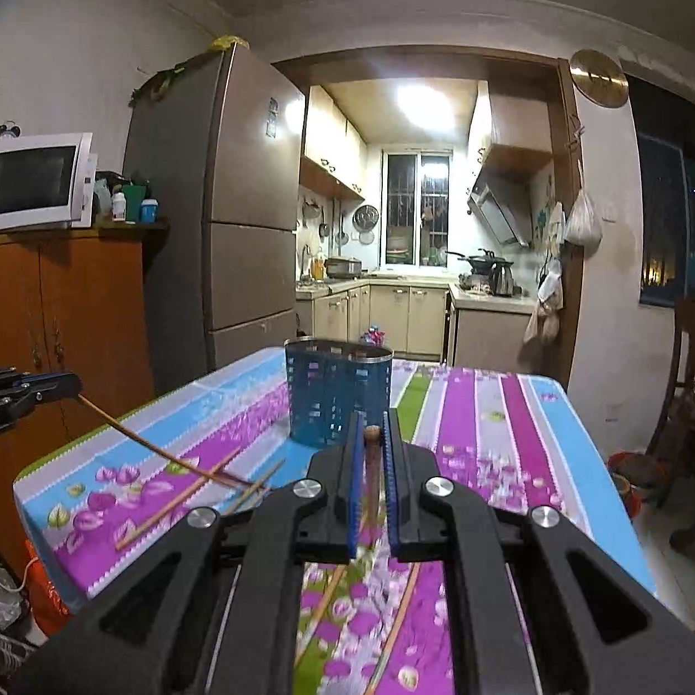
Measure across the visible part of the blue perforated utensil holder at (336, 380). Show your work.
Actual span ≈ 13.9 cm
Opposite edges: (288, 389), (389, 397)
Apparent span = √((389 - 288)² + (397 - 389)²) = 101 px
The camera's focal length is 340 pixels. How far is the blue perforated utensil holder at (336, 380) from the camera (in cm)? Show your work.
Distance from the camera = focal length · actual span / apparent span = 340 · 13.9 / 101 = 46.8 cm
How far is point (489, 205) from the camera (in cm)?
251.4
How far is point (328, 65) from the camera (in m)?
1.395
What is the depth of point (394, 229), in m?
3.682
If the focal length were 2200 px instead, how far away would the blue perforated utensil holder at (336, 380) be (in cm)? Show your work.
Distance from the camera = focal length · actual span / apparent span = 2200 · 13.9 / 101 = 302.8 cm
